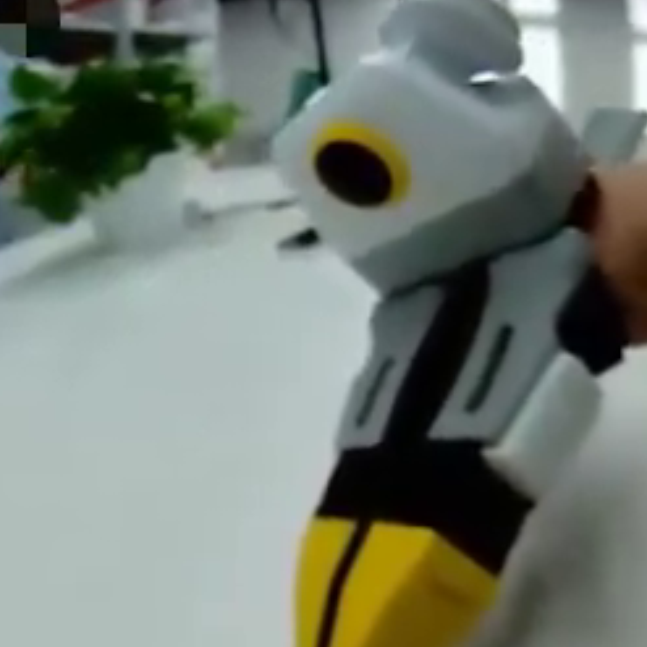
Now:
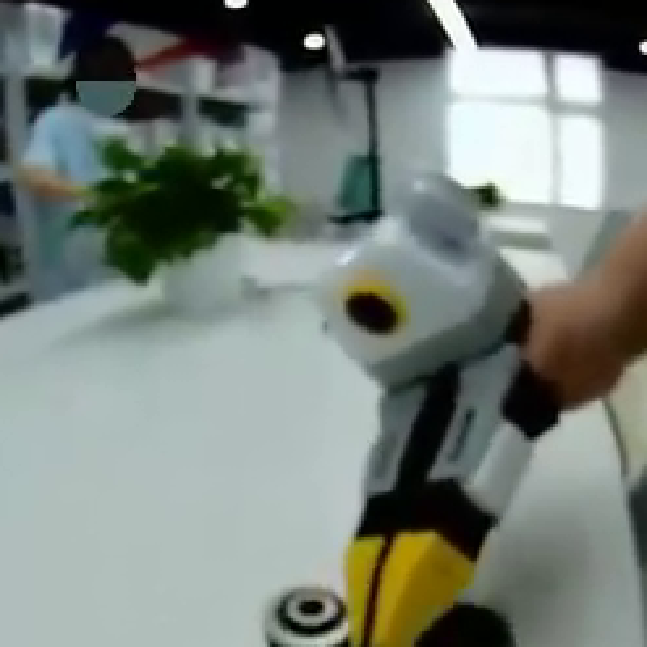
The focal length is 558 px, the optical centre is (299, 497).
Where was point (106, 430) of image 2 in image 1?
[12, 412]
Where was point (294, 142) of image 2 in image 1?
[237, 70]
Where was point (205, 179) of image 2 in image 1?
[130, 92]
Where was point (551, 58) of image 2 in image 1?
out of view
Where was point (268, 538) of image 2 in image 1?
[230, 579]
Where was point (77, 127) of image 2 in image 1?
out of view
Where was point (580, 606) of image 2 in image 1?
out of view
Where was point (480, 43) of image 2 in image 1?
out of view
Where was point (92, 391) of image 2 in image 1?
[4, 359]
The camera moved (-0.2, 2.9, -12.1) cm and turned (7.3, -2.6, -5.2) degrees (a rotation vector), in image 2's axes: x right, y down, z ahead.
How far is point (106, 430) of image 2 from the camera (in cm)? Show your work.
In image 1: (12, 412)
Lens distortion: too large to triangulate
Estimated depth ≈ 47.1 cm
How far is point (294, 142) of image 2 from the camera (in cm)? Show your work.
In image 1: (237, 70)
Lens distortion: too large to triangulate
Estimated depth ≈ 427.3 cm
